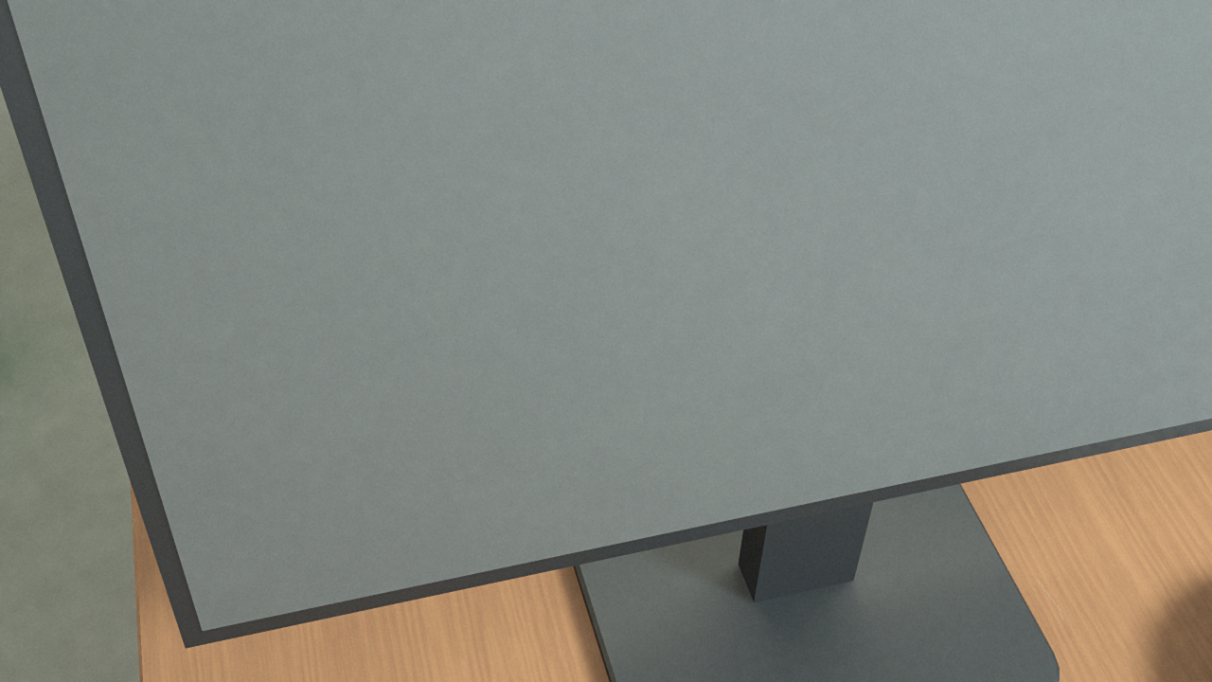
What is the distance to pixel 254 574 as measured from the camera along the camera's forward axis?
0.621 m

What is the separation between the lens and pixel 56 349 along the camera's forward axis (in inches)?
76.95

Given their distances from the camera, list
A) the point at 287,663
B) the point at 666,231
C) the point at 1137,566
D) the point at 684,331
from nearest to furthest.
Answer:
the point at 666,231, the point at 684,331, the point at 287,663, the point at 1137,566

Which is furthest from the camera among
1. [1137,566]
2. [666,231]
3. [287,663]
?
[1137,566]

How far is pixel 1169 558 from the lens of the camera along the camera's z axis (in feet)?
2.634

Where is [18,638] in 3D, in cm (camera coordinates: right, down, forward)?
(-65.1, 33.0, 165.2)

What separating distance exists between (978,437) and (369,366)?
0.299 meters

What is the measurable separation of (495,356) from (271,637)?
26.9cm

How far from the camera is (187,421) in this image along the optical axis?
546 millimetres

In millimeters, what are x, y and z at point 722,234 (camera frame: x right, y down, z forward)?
(43, -39, 552)

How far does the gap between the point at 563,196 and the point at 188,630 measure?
0.266m

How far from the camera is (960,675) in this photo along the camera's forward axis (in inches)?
29.05

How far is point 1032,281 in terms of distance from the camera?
62.2 cm

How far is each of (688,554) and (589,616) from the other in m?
0.063

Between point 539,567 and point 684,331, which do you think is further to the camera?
point 539,567

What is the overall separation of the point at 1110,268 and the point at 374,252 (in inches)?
12.40

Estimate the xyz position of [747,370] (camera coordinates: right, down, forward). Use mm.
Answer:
(58, 12, 613)

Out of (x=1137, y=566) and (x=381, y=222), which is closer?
(x=381, y=222)

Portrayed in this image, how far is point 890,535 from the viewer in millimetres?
796

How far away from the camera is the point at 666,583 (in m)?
0.771

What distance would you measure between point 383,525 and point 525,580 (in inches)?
6.94

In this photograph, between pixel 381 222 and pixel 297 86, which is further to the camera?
pixel 381 222

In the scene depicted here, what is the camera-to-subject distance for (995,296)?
62.2 centimetres
